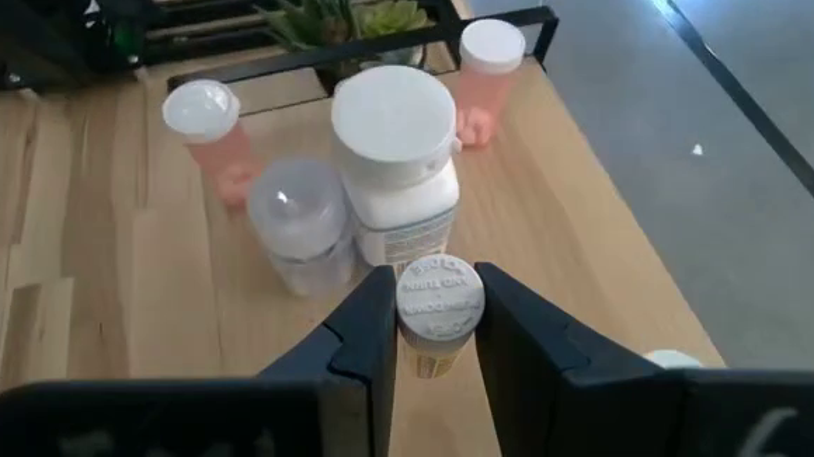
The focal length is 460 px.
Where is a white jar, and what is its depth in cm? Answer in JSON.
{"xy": [392, 107], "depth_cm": 13.9}
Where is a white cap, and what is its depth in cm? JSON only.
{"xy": [491, 41], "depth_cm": 18.5}
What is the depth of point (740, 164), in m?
1.46
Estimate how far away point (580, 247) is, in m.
0.21
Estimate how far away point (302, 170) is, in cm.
15.4
